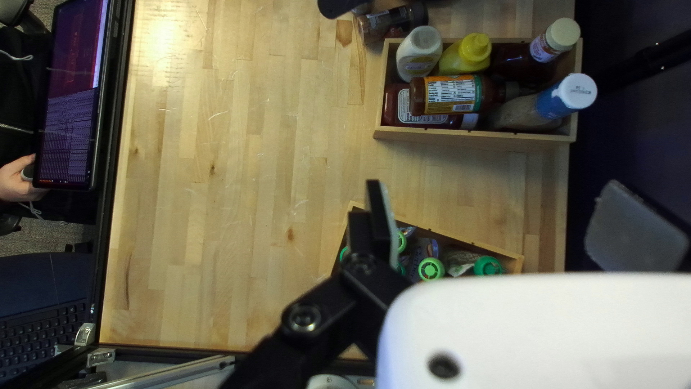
I'd like the distance from the camera to the screen located at x=69, y=107.
678 millimeters

What's the distance to the spot at x=304, y=186 from the camera position?
640 millimeters

distance the spot at x=304, y=186 and the spot at x=675, y=128
631 millimeters

Depth of the spot at x=303, y=289 from the viewer?
631 millimeters

What distance separates the spot at x=675, y=128 from the camera?
634 millimeters

Please tell me the depth of the spot at x=591, y=91 as seen from the camera.
427 millimeters

What depth would a depth sensor at the camera report for the spot at x=66, y=290?
826 millimeters

